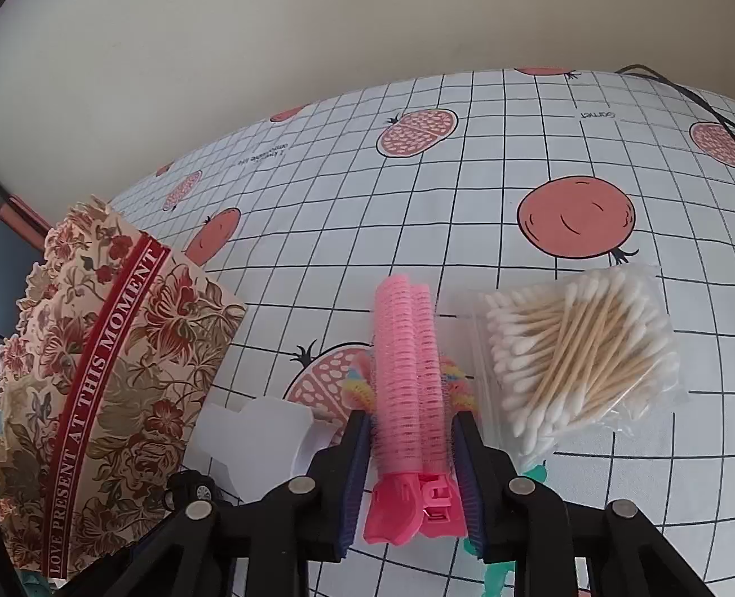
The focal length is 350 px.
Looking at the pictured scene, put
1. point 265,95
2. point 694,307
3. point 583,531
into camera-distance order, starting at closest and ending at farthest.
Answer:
1. point 583,531
2. point 694,307
3. point 265,95

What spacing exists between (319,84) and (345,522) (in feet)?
1.572

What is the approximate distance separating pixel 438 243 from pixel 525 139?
10.9 centimetres

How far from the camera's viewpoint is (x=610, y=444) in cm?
10.5

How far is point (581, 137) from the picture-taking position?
189 mm

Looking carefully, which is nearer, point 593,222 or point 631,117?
point 593,222

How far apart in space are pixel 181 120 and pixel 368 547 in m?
0.654

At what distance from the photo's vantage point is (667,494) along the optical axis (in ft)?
0.269

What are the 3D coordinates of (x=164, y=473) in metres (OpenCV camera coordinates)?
(-0.137, 0.109, 0.176)

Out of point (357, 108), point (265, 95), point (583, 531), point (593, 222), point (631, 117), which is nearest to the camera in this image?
point (583, 531)

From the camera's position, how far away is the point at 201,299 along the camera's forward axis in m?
0.190

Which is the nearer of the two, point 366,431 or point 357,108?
point 366,431

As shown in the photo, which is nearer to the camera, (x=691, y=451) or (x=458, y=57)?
(x=691, y=451)

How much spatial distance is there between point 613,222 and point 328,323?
171 mm

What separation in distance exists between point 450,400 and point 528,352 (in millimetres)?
35

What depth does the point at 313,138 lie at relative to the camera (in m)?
0.311

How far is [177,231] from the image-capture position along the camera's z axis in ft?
1.103

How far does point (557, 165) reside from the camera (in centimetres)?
18.4

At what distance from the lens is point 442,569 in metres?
0.107

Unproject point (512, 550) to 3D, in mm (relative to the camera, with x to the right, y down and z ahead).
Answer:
(29, 54, 54)

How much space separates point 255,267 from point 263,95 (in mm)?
340

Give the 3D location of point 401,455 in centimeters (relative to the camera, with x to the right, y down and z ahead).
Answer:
(1.0, 5.0, 10.0)

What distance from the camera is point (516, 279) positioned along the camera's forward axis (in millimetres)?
159
